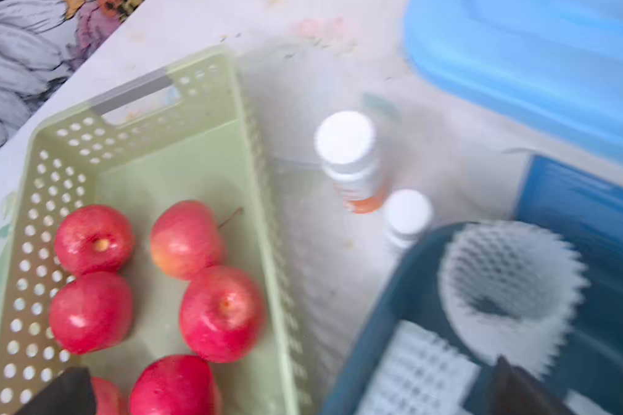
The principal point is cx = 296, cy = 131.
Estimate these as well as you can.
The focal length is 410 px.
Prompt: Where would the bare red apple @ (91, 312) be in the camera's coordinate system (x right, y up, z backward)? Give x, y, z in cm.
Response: (-15.0, -11.4, -30.8)

